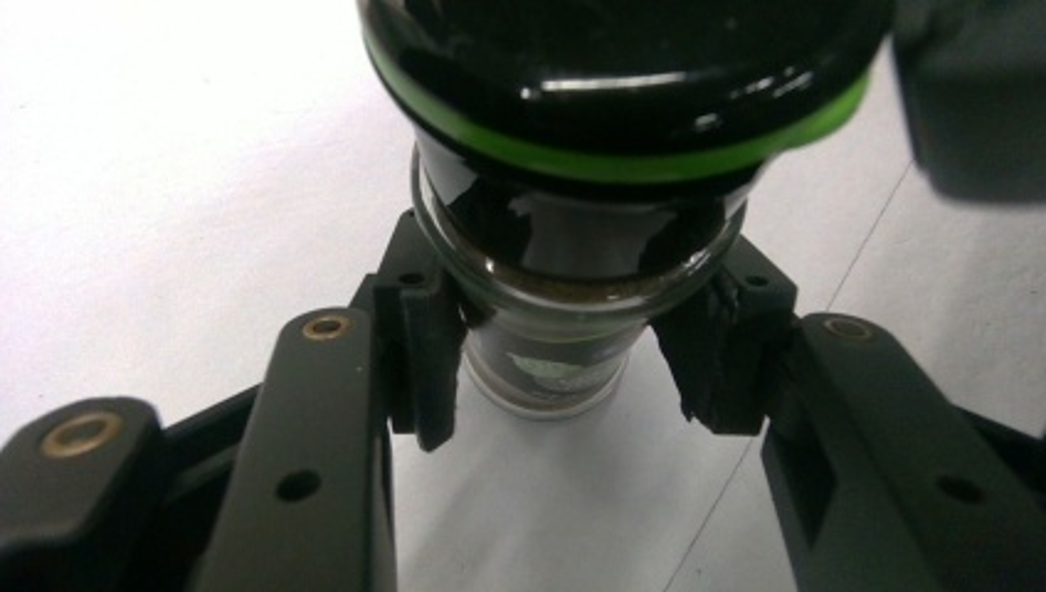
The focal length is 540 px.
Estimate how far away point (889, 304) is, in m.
0.143
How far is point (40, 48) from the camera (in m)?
0.171
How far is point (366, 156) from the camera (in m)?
0.158
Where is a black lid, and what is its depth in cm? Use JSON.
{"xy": [615, 92], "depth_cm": 2.9}
